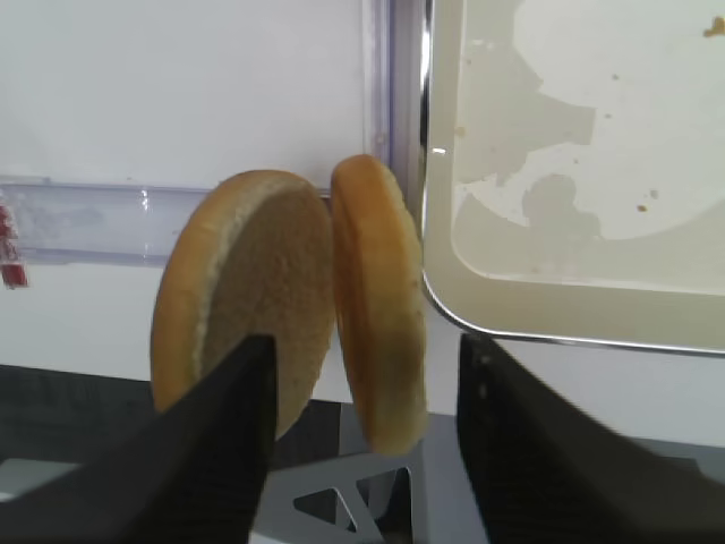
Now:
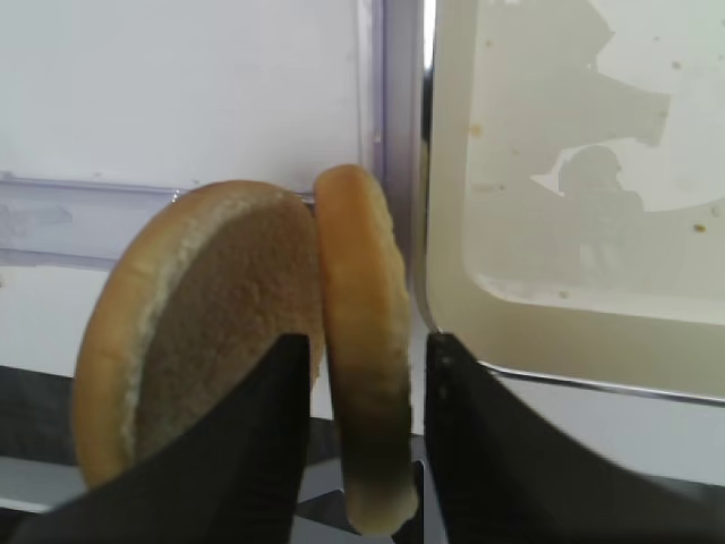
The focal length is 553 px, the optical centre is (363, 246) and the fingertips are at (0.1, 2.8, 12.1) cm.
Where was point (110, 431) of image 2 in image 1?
[184, 356]
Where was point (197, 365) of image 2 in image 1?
[242, 316]
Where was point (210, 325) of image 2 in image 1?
[252, 284]
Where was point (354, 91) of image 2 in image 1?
[359, 100]
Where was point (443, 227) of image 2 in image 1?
[435, 215]
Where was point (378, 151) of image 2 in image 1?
[381, 150]
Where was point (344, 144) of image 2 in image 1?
[350, 145]
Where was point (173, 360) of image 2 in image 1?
[226, 308]
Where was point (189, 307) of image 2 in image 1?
[240, 264]
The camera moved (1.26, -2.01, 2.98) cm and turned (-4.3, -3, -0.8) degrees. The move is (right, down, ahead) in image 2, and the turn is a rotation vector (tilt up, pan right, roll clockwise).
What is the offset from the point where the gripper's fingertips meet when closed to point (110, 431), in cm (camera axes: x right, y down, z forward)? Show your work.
In image 1: (184, 356)
Lens distortion: small
Corrected for the turn = (184, 356) rotated by (4.3, 3, 0.8) degrees = (216, 310)
Shift in y = 310 - 431 = -121 px
Pixels from centre = 310 - 246 = 64 px
Depth = (focal length * move down - pixels from centre * move ahead) / shift = (553 * (-2.01) - 64 * 2.98) / (-121) = (-1111.53 - 190.72) / (-121) = -1302.25 / (-121) = 10.8 cm
Right of the camera = (x - centre x) * depth / focal length = (110 - 363) * 10.8 / 553 = -4.9 cm
Down from the camera = (y - centre y) * depth / focal length = (431 - 246) * 10.8 / 553 = 3.6 cm
From the fingertips = (right, down, depth) - fingertips = (-4.9, 3.6, 10.8) - (0.1, 2.8, 12.1) = (-5.0, 0.8, -1.3) cm
Between the fingers? maybe
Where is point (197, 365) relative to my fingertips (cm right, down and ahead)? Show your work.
In image 1: (242, 316)
Lens distortion: small
Corrected for the turn = (242, 316) rotated by (4.3, 3, 0.8) degrees = (272, 272)
Shift in y = 272 - 365 = -93 px
Pixels from centre = 272 - 246 = 26 px
Depth = (focal length * move down - pixels from centre * move ahead) / shift = (553 * (-2.01) - 26 * 2.98) / (-93) = (-1111.53 - 77.48) / (-93) = -1189.01 / (-93) = 12.8 cm
Right of the camera = (x - centre x) * depth / focal length = (197 - 363) * 12.8 / 553 = -3.8 cm
Down from the camera = (y - centre y) * depth / focal length = (365 - 246) * 12.8 / 553 = 2.8 cm
From the fingertips = (right, down, depth) - fingertips = (-3.8, 2.8, 12.8) - (0.1, 2.8, 12.1) = (-3.9, 0.0, 0.7) cm
Between the fingers? maybe
